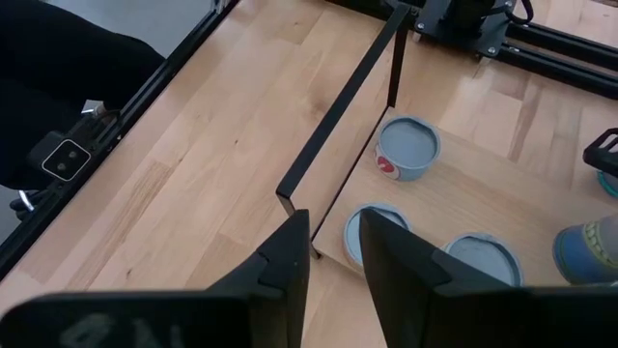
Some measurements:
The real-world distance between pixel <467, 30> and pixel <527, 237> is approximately 30.4cm.
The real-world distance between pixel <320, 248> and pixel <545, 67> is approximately 41.9cm.
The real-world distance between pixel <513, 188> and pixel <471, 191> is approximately 4.8cm.
